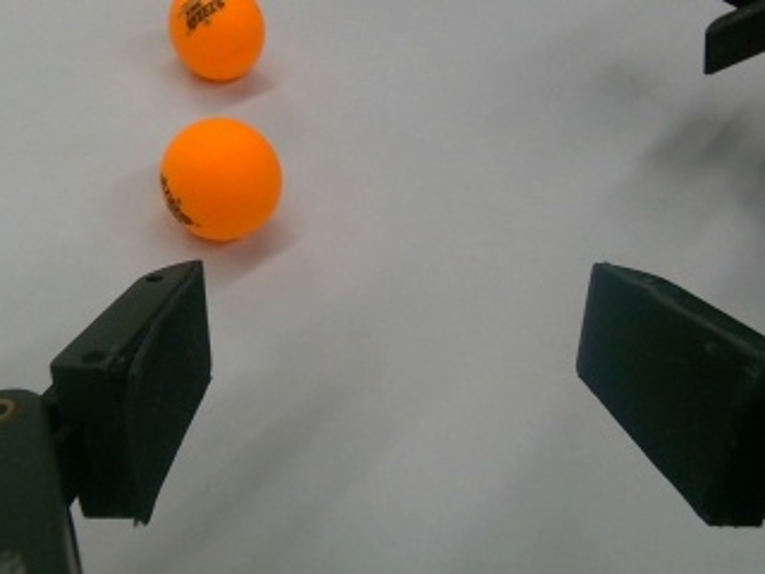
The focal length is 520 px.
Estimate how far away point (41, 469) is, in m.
0.055
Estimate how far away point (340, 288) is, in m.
0.186
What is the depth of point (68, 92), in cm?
21.1
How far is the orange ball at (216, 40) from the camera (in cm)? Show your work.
Actual size ≈ 3.7 cm
Edge pixels: (173, 40), (264, 40)
Size in the image = 264 − 173 = 91 px
Depth = focal length × actual size / size in the image = 520 × 3.7 / 91 = 21.1 cm
